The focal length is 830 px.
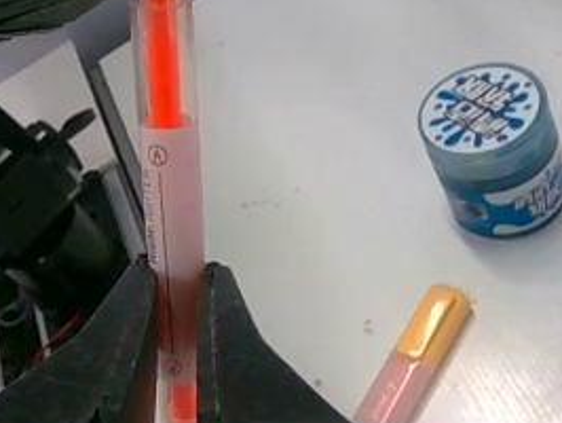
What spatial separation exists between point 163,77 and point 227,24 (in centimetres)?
58.1

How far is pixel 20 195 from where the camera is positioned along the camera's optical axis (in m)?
0.442

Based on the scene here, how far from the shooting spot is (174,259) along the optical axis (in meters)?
0.136

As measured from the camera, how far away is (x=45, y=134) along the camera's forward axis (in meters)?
0.461

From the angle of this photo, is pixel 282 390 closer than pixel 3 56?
Yes

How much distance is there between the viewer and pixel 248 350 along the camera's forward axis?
102mm

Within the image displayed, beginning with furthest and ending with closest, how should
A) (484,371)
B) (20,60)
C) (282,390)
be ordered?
(20,60) → (484,371) → (282,390)

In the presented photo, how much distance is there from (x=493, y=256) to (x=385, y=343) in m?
0.073

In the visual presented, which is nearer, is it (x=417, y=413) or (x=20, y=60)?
(x=417, y=413)

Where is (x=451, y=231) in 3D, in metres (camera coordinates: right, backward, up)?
(0.093, -0.470, -0.011)

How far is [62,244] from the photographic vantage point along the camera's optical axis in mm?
488

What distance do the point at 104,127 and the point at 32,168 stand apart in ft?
0.710

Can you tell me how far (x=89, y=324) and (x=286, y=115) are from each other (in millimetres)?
485

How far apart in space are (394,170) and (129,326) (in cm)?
41.8

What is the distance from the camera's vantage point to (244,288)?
505 millimetres

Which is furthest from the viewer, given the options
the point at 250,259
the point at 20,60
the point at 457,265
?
the point at 20,60

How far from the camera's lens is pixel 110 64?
0.725m

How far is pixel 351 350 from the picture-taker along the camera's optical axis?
17.69 inches

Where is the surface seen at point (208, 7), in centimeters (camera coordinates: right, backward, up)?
(-6.4, -71.3, 17.7)

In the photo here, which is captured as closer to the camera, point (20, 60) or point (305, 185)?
point (305, 185)

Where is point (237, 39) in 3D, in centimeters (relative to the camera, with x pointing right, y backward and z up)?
(-3.6, -66.8, 14.0)

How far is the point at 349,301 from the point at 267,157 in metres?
0.140

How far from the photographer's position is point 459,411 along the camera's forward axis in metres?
0.405
